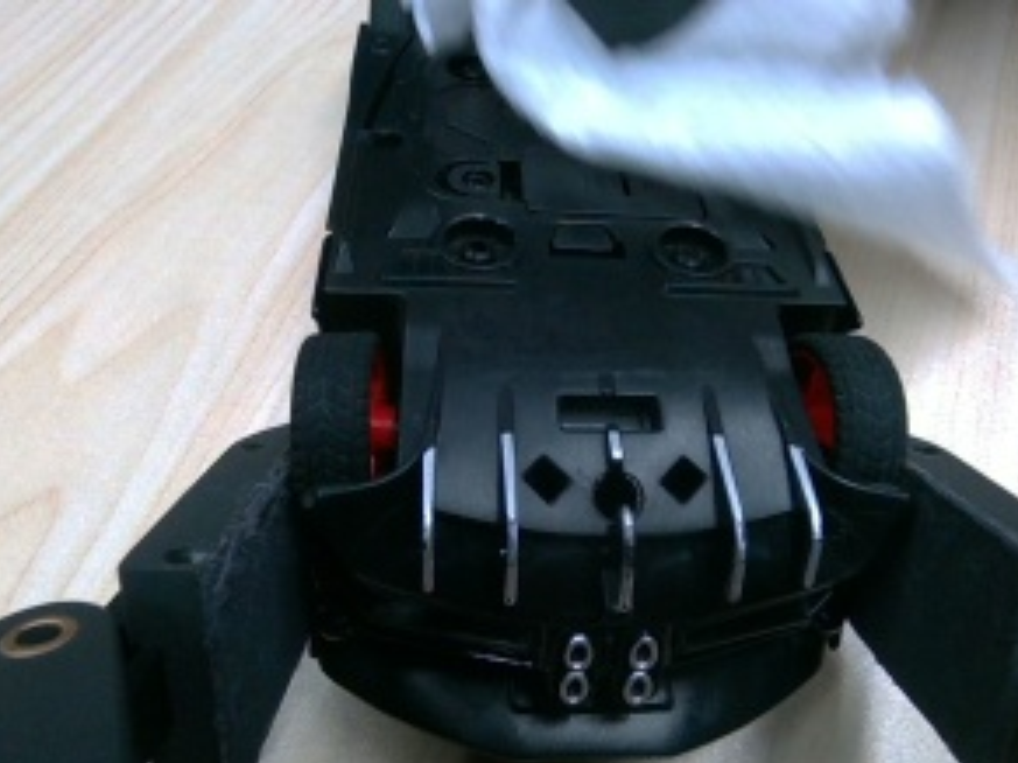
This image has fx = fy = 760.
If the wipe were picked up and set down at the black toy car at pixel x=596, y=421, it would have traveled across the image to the left.
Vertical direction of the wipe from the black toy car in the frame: up
